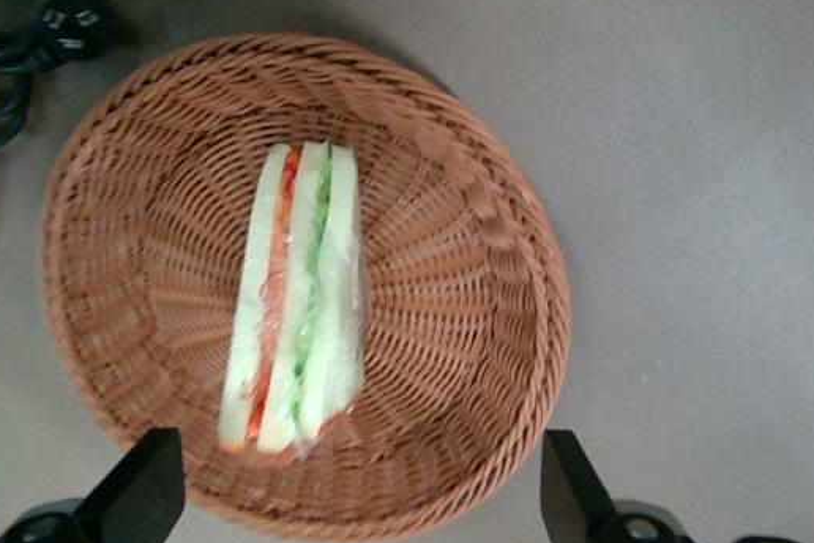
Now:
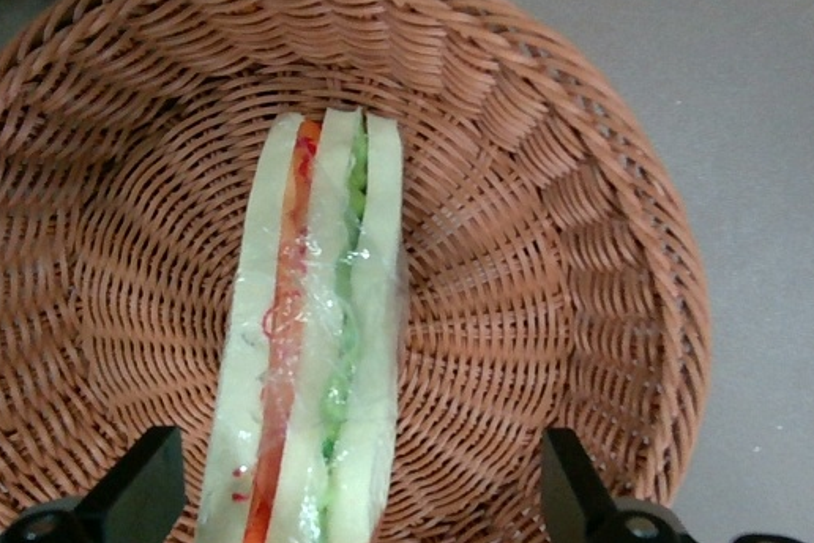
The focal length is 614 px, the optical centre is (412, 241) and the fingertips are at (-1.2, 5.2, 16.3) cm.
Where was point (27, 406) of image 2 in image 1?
[116, 348]
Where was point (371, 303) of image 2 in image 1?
[329, 277]
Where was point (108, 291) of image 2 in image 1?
[165, 267]
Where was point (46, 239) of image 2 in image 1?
[122, 232]
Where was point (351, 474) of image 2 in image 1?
[313, 383]
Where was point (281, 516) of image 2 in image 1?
[270, 408]
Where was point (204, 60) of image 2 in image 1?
[222, 108]
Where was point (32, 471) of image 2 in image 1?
[121, 392]
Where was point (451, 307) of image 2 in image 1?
[402, 276]
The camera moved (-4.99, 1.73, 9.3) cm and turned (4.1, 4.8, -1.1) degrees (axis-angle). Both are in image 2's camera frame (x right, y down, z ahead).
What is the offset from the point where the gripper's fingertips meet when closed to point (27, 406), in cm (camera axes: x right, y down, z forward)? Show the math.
Match in image 1: (116, 348)
Lens distortion: small
Without the rotation = (116, 348) rotated by (-4.1, -4.8, 1.1) degrees = (42, 393)
Shift in x = 42 - 27 = 15 px
Pixels from centre = 42 - 412 = -370 px
Depth = (focal length * move right - pixels from centre * move ahead) / shift = (614 * (-4.99) - (-370) * 9.3) / 15 = (-3063.86 - (-3441)) / 15 = 377.14 / 15 = 25.1 cm
Right of the camera = (x - centre x) * depth / focal length = (27 - 412) * 25.1 / 614 = -15.7 cm
Down from the camera = (y - centre y) * depth / focal length = (406 - 241) * 25.1 / 614 = 6.7 cm
From the fingertips = (right, down, depth) - fingertips = (-15.7, 6.7, 25.1) - (-1.2, 5.2, 16.3) = (-14.5, 1.5, 8.8) cm
Would closing now pinch that exact spot? no
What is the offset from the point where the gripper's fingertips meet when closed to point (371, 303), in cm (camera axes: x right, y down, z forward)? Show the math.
Match in image 1: (329, 277)
Lens distortion: small
Without the rotation = (329, 277) rotated by (-4.1, -4.8, 1.1) degrees = (274, 320)
Shift in x = 274 - 371 = -97 px
Pixels from centre = 274 - 412 = -138 px
Depth = (focal length * move right - pixels from centre * move ahead) / shift = (614 * (-4.99) - (-138) * 9.3) / (-97) = (-3063.86 - (-1283.4)) / (-97) = -1780.46 / (-97) = 18.4 cm
Right of the camera = (x - centre x) * depth / focal length = (371 - 412) * 18.4 / 614 = -1.2 cm
Down from the camera = (y - centre y) * depth / focal length = (303 - 241) * 18.4 / 614 = 1.9 cm
From the fingertips = (right, down, depth) - fingertips = (-1.2, 1.9, 18.4) - (-1.2, 5.2, 16.3) = (0.0, -3.3, 2.1) cm
Would closing now pinch that exact spot? no
